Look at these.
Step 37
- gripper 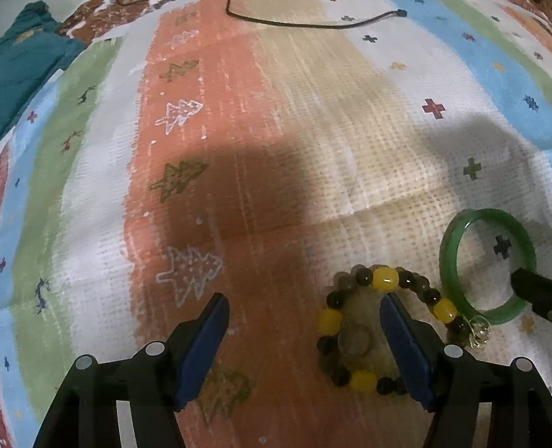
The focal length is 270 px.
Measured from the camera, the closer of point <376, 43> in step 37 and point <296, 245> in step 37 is point <296, 245> in step 37.
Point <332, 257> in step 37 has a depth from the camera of 14 cm.
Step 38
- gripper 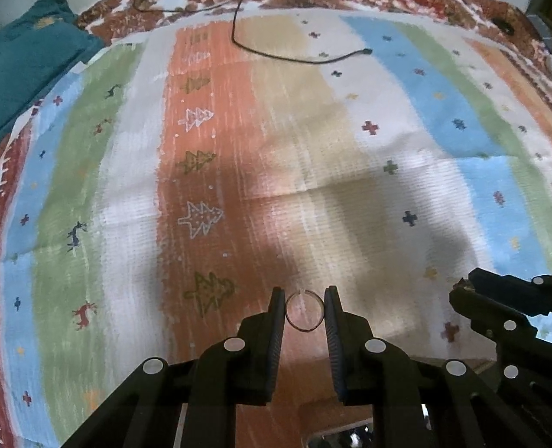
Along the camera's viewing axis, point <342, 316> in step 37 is 13 cm out.
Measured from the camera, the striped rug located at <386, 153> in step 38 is 26 cm away.
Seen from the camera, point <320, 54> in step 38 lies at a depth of 34 cm.
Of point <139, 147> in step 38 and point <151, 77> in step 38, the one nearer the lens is point <139, 147> in step 38.
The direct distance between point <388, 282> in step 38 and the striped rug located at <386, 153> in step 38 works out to 14 cm.
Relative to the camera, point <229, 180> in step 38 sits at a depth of 25 cm.
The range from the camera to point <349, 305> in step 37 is 13 cm.
